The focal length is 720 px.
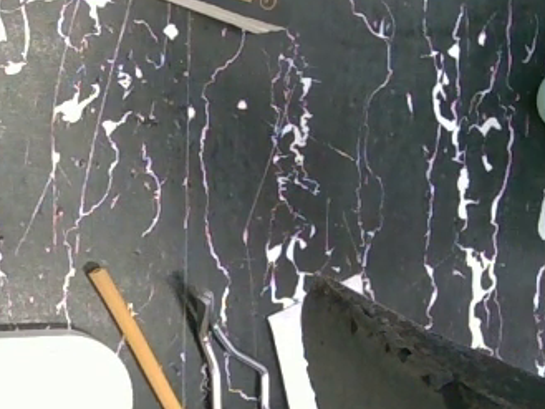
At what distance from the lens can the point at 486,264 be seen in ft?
1.467

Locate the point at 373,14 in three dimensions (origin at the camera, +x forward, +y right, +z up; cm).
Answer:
(36.9, 4.7, 9.3)

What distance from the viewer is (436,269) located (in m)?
0.424

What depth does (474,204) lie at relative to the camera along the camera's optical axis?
1.423ft

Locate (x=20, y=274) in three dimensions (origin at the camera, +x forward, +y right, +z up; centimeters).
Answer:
(27.8, -10.1, -2.9)

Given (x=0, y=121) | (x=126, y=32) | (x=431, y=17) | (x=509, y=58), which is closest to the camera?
(x=0, y=121)

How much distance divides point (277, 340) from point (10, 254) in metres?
0.144

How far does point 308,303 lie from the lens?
0.151 meters

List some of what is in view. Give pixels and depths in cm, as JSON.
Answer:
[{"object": "tubing", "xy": [171, 403], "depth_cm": 32.7}]

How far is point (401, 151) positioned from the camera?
394 mm

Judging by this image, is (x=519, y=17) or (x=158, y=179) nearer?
(x=158, y=179)

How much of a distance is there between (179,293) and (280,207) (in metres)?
0.065

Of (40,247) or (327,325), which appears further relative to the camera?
(40,247)

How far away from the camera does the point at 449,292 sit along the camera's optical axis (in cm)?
43.3

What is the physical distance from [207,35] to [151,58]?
3.0 cm

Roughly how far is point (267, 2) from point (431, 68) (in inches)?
4.81

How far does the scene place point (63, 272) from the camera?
11.42 inches

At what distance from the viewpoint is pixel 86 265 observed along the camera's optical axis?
11.66 inches
